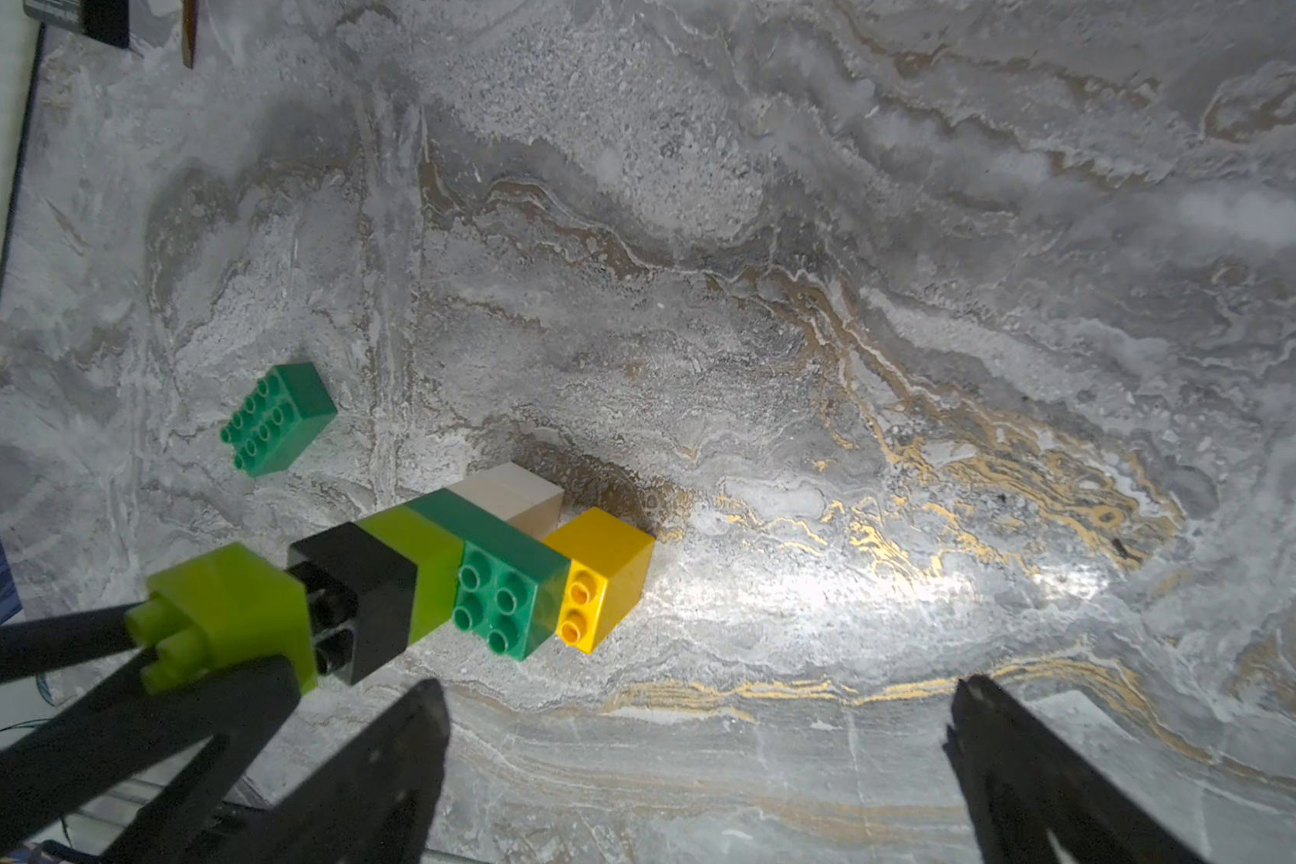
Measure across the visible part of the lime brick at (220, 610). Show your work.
Real size: about 3.2 cm
Opposite edges: (219, 549), (221, 667)
Size in the image = sqrt((221 - 219)^2 + (667 - 549)^2) = 118 px
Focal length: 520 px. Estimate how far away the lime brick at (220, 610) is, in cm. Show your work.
Depth = focal length * real size / size in the image = 520 * 3.2 / 118 = 14.1 cm
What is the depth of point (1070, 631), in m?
0.169
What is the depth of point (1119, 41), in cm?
14.2
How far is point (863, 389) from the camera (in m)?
0.181
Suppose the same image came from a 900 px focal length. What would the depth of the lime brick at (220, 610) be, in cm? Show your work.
Depth = focal length * real size / size in the image = 900 * 3.2 / 118 = 24.4 cm
